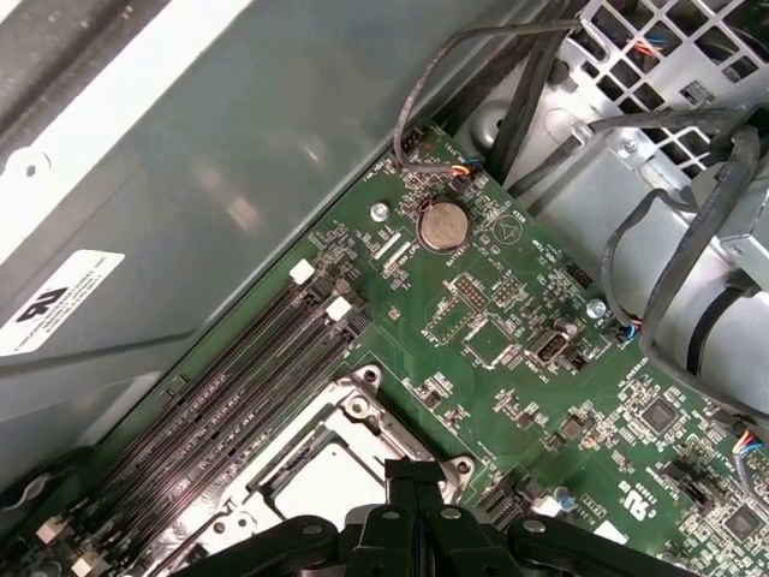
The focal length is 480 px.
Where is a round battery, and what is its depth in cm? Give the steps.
Pixel: (442, 225)
Endpoints: (418, 225), (469, 225)
Span in pixels = 469 - 418 = 51 px
Actual span ≈ 2.1 cm
Depth = focal length * actual span / span in pixels = 480 * 2.1 / 51 = 19.8 cm
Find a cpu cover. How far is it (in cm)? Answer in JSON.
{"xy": [373, 421], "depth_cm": 19.9}
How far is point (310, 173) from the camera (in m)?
0.16
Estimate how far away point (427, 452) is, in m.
0.20
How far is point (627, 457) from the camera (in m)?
0.20
